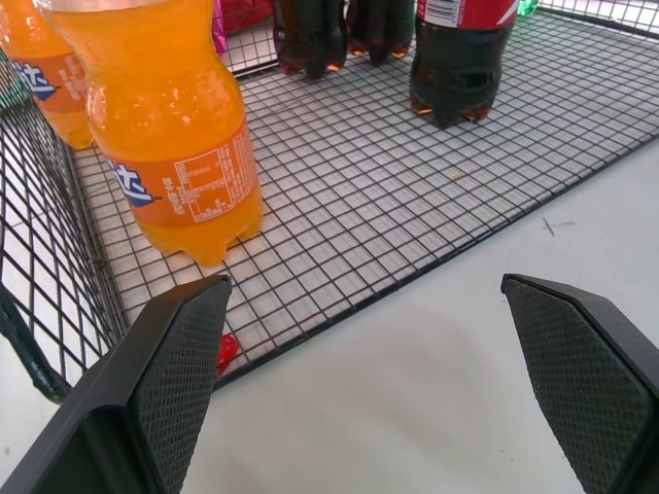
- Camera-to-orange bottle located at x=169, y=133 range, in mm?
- 153mm.
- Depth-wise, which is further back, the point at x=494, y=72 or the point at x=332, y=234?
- The point at x=494, y=72.
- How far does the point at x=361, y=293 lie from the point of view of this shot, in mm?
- 189mm.
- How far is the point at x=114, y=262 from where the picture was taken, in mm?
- 212mm.
